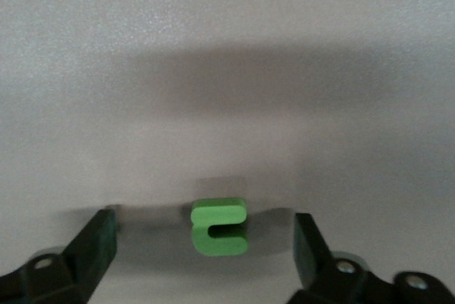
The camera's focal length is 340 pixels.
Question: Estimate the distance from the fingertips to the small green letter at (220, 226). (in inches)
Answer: 0.6 inches.

